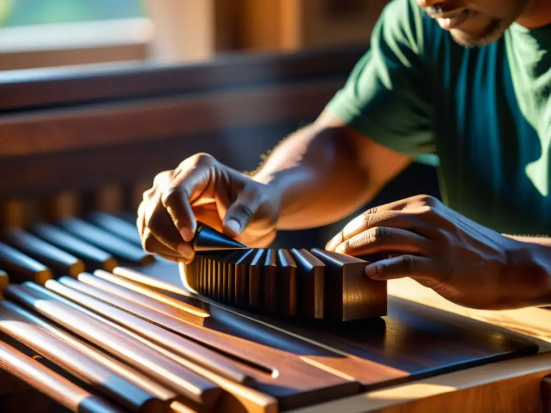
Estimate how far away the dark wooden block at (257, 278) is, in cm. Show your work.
Edge pixels: (258, 249), (252, 309)
Physical size: about 5.6 cm
Size in the image = sqrt((258 - 252)^2 + (309 - 249)^2) = 60 px
Focal length: about 1460 px
Distance = focal length * physical size / size in the image = 1460 * 5.6 / 60 = 136.3 cm
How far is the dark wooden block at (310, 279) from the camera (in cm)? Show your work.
Edge pixels: (306, 250), (315, 319)
Physical size: about 6.3 cm
Size in the image = sqrt((315 - 306)^2 + (319 - 250)^2) = 70 px
Distance = focal length * physical size / size in the image = 1460 * 6.3 / 70 = 131.4 cm
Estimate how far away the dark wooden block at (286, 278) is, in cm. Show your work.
Edge pixels: (286, 249), (288, 315)
Physical size: about 6.0 cm
Size in the image = sqrt((288 - 286)^2 + (315 - 249)^2) = 66 px
Distance = focal length * physical size / size in the image = 1460 * 6.0 / 66 = 132.7 cm
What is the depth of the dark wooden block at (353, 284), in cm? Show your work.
Edge pixels: (310, 250), (386, 314)
Physical size: about 8.9 cm
Size in the image = sqrt((386 - 310)^2 + (314 - 250)^2) = 99 px
Distance = focal length * physical size / size in the image = 1460 * 8.9 / 99 = 131.3 cm
